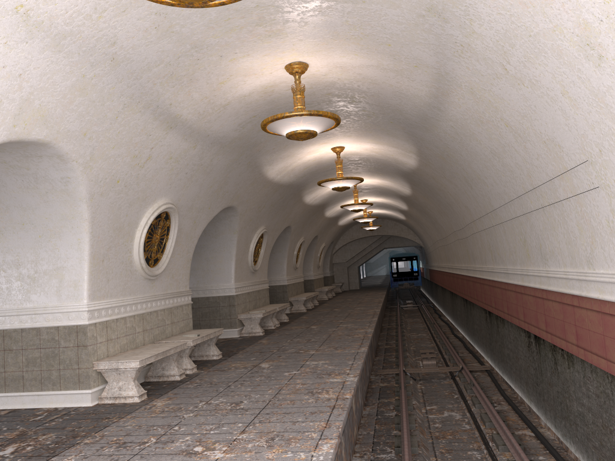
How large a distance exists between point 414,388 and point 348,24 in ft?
24.5

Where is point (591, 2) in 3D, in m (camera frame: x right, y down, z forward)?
(1.68, -1.35, 3.16)

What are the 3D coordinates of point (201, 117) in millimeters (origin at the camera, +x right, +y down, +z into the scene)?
(-1434, -1531, 7205)

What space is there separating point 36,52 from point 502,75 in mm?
4049

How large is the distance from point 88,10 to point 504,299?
7940mm

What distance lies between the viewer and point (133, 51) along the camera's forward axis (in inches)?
202

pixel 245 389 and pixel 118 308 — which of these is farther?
pixel 118 308

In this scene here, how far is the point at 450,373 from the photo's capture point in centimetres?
1192

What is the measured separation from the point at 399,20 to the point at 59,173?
12.9 feet

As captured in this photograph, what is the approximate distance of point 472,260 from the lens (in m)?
12.9

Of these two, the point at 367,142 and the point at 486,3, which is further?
the point at 367,142

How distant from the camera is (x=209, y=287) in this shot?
40.9ft

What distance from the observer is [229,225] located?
11973 millimetres

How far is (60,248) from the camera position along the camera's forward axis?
21.4ft

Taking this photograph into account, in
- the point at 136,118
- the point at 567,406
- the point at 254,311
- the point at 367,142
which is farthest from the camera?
the point at 254,311

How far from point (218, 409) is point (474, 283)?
28.7 ft

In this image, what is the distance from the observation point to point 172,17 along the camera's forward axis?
16.2 ft

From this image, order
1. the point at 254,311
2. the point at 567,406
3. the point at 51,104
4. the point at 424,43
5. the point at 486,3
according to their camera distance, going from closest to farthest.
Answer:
the point at 486,3, the point at 51,104, the point at 424,43, the point at 567,406, the point at 254,311

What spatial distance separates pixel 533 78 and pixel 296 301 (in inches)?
572

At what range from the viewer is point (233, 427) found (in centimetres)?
505

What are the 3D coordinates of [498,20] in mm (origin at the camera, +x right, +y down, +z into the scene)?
(1487, -1631, 4139)

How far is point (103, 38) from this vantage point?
15.5 feet

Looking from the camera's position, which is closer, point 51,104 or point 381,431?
point 51,104
